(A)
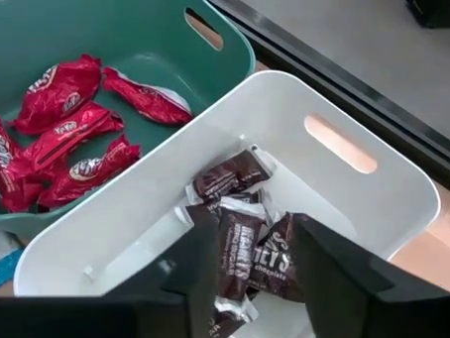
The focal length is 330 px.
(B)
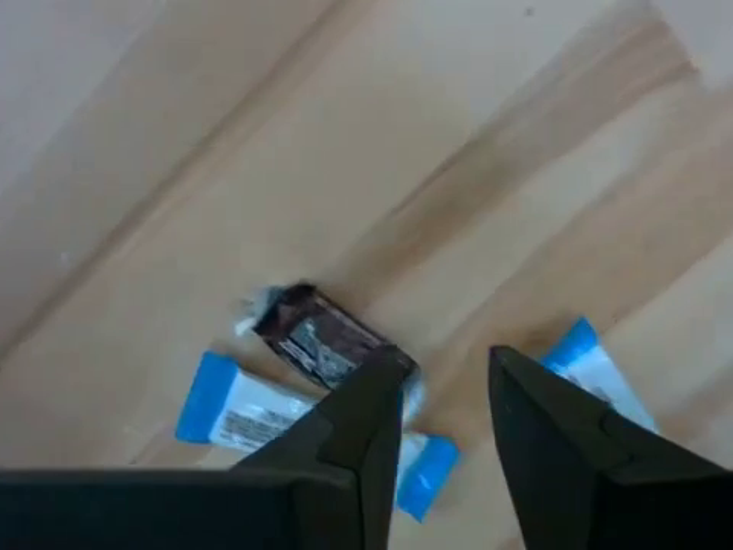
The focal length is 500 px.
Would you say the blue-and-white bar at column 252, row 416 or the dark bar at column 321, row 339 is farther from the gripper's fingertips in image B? blue-and-white bar
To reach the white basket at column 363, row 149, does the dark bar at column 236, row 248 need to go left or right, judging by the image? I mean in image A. right
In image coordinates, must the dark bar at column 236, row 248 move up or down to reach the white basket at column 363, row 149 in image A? up
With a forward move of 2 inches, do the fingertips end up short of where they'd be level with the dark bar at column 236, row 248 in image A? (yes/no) yes
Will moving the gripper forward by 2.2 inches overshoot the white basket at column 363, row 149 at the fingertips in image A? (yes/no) no
